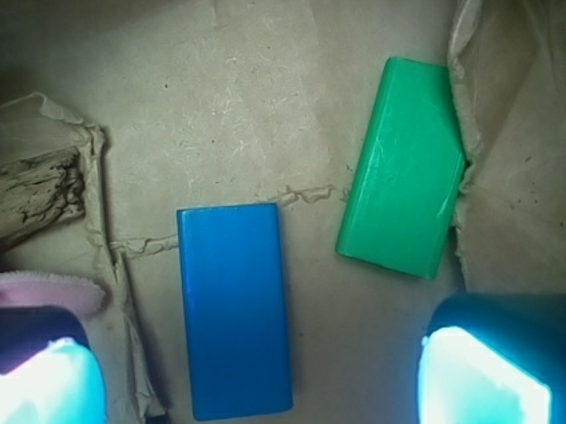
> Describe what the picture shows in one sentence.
A blue block and a green block lie on a creased brown paper-like surface, with a rough piece of wood and a pink fuzzy object at the left and brightly lit gripper fingers at the bottom corners.
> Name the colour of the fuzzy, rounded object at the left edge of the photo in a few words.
Light pink
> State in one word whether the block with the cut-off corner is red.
Green
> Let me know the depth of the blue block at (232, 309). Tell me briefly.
The camera is separated from the blue block at (232, 309) by 12.8 centimeters.
